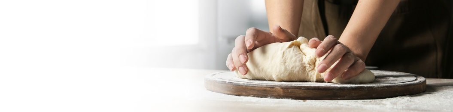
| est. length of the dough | 9 inches |
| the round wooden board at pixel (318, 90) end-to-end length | 15 inches |
